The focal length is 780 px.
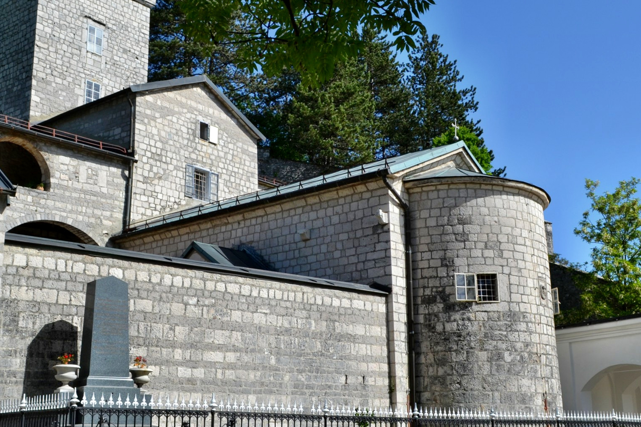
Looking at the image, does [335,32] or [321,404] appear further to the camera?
[321,404]

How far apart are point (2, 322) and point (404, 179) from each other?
408 inches

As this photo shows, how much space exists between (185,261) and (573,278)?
19.2m

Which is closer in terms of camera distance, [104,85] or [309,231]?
[309,231]

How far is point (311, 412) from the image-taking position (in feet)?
37.3

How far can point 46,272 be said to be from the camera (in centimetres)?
1329

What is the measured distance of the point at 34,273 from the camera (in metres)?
13.1

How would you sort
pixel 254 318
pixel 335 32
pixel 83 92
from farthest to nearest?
1. pixel 83 92
2. pixel 254 318
3. pixel 335 32

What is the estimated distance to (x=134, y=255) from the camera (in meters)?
14.5

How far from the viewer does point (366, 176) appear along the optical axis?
19.1 meters

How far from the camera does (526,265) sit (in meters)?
18.8

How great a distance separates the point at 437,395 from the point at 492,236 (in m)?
3.99

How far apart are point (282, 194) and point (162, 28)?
27.2 meters

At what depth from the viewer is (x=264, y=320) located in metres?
16.3

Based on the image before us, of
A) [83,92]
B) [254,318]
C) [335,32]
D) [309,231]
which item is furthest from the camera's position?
[83,92]

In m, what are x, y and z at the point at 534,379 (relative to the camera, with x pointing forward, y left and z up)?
(17.97, -4.92, -3.82)

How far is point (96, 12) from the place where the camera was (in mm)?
33997

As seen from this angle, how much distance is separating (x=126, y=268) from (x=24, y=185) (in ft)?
47.5

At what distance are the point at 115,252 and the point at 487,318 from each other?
8732 millimetres

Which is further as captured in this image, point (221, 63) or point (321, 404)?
point (221, 63)

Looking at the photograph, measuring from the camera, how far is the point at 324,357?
673 inches

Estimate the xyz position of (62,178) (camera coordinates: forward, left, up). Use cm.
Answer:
(2506, 826, 111)

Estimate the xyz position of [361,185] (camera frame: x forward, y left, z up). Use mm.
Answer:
(19314, -1010, 692)
